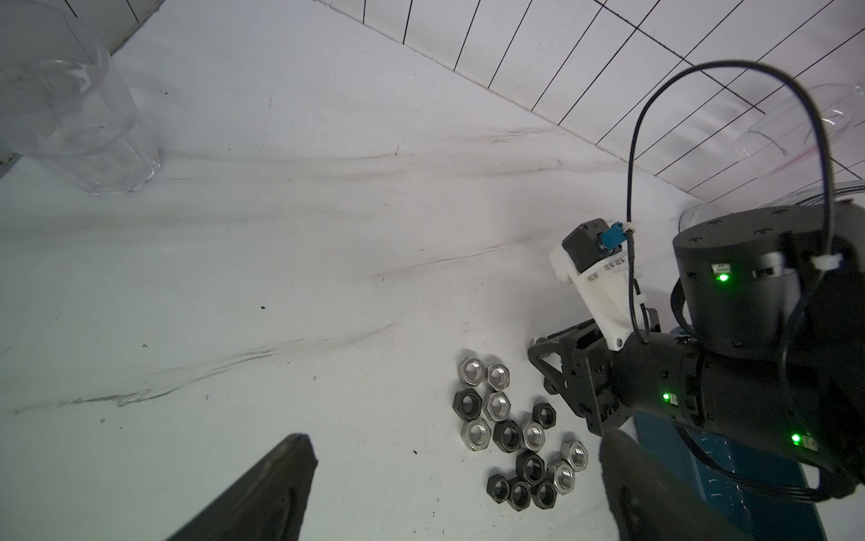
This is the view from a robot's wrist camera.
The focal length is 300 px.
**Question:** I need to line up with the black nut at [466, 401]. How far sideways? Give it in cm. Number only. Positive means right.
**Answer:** 2.2

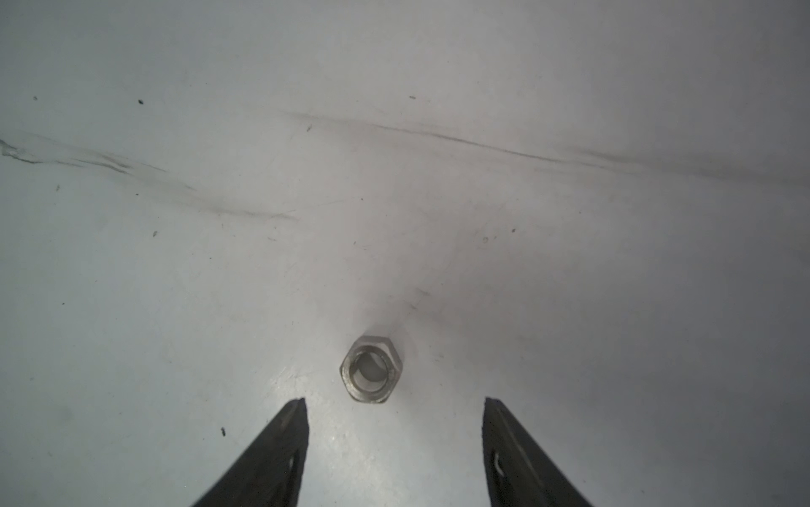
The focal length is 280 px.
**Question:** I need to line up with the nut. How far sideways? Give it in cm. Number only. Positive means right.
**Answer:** -1.2

